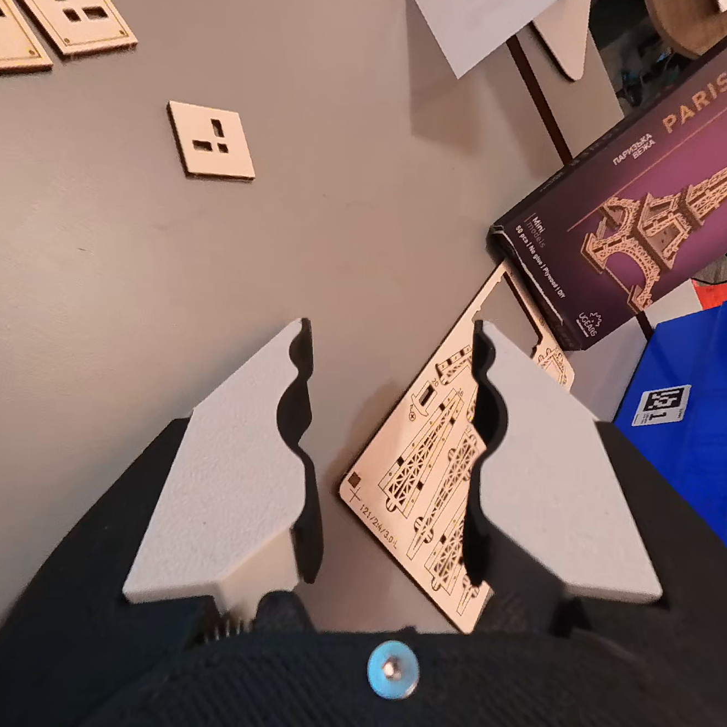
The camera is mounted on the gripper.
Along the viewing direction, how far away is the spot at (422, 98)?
That's 0.222 m.

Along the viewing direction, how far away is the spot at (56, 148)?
That's 0.122 m.

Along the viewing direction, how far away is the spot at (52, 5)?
That's 0.124 m.

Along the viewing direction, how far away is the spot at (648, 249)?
That's 0.232 m.

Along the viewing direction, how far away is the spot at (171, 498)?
That's 0.076 m.

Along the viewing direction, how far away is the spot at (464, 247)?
That's 0.225 m.

